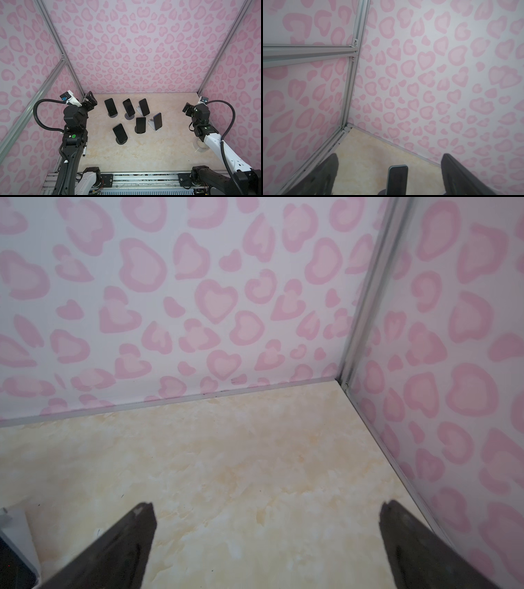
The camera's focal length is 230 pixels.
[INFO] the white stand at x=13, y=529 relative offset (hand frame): left 33.5 cm, down 21.1 cm, forward 12.8 cm
